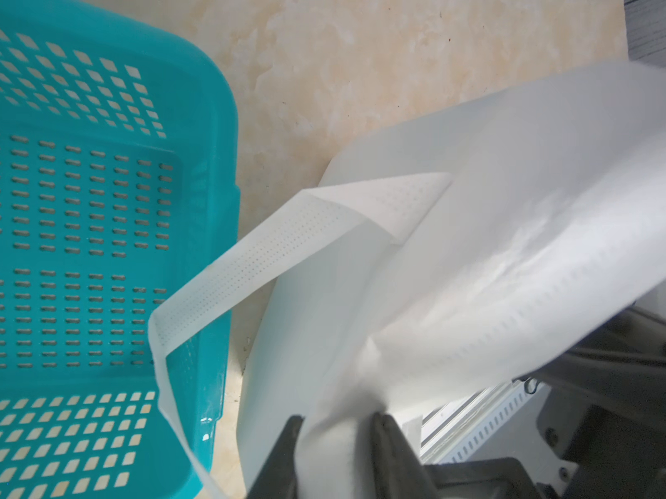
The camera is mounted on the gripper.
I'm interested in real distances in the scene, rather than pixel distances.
The distance from point (x=295, y=411) to point (x=189, y=25) is 273mm.
Looking through the camera, point (x=495, y=53) is about 330mm away.
The estimated depth of point (x=295, y=411) from the camera is 125mm.
The picture puts point (x=198, y=443) at a depth of 175mm.
From where the picture was taken, point (x=189, y=25) is about 227mm away.
In terms of distance to the camera, between point (x=492, y=443) and point (x=85, y=22) the larger belongs to point (x=492, y=443).
The camera is separated from point (x=350, y=381) by 76mm.
As the crow flies, point (x=85, y=22) to point (x=492, y=443) is 603mm.
